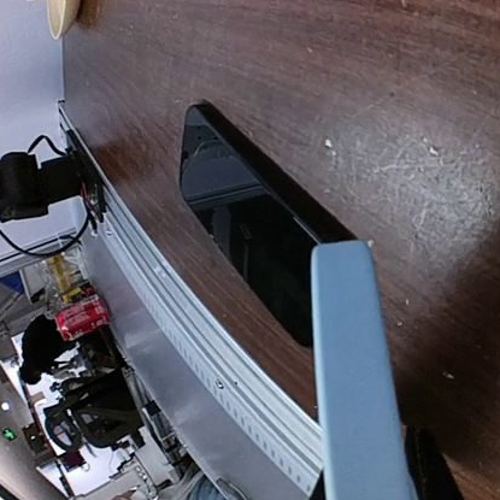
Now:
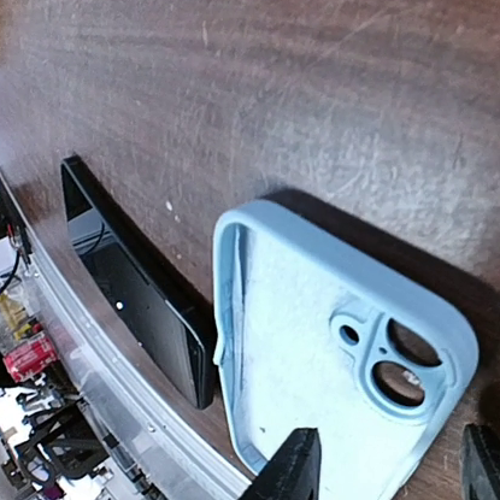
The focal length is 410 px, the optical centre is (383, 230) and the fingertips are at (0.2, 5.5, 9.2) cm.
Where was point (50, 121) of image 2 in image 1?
[172, 72]
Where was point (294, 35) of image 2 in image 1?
[494, 6]
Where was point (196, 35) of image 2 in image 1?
out of view
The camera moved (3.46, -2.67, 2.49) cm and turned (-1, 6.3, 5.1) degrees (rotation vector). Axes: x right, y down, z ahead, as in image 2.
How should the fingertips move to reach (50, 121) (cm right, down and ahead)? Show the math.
Match in image 1: (172, 72)
Lens distortion: too large to triangulate
Depth ≈ 18.9 cm
Right of the camera ≈ -20.7 cm
Down from the camera ≈ -6.8 cm
Offset = (right, down, depth) − fingertips = (-20.7, -6.8, 18.9) − (0.2, 5.5, 9.2) = (-20.9, -12.3, 9.7) cm
Would closing now pinch that exact spot? no
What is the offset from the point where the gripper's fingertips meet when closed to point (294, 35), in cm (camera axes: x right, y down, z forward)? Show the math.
Match in image 1: (494, 6)
Lens distortion: too large to triangulate
Depth ≈ 8.1 cm
Right of the camera ≈ -1.9 cm
Down from the camera ≈ -4.3 cm
Offset = (right, down, depth) − fingertips = (-1.9, -4.3, 8.1) − (0.2, 5.5, 9.2) = (-2.1, -9.8, -1.1) cm
Would closing now pinch that exact spot? no
